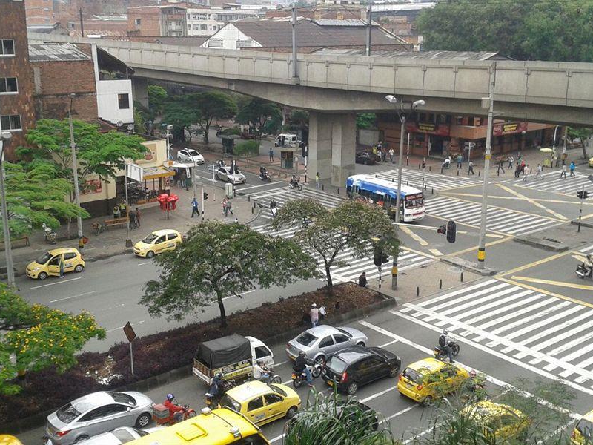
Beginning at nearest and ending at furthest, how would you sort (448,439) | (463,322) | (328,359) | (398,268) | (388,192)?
1. (448,439)
2. (328,359)
3. (463,322)
4. (398,268)
5. (388,192)

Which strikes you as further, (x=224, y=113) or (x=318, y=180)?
(x=224, y=113)

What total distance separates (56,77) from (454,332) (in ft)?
117

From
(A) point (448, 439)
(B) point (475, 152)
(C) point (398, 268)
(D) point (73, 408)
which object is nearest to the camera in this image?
(A) point (448, 439)

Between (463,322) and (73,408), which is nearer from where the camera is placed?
(73,408)

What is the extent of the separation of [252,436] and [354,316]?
14252 millimetres

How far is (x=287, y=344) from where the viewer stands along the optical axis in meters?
25.9

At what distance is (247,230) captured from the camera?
90.2 ft

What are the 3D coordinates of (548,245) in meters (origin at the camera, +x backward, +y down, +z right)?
(-40.89, 1.43, 15.47)

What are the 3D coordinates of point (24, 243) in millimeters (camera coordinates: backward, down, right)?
(-40823, 1276, -16457)

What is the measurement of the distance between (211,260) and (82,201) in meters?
23.3

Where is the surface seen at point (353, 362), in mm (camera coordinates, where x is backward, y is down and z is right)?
(-23160, 4827, 1960)

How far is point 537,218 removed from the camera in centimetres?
4820

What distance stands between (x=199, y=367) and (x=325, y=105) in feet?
110

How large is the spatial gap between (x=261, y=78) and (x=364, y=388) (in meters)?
37.3

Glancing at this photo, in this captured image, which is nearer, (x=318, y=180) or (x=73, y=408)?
(x=73, y=408)

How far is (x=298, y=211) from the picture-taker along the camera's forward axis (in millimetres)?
31299

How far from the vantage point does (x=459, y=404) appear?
1273 centimetres

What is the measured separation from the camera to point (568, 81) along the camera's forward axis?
1456 inches

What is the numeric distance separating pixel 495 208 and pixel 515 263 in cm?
1406

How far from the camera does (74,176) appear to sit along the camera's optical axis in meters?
39.4

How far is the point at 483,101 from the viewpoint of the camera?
3261cm

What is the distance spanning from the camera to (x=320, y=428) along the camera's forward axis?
9.44m
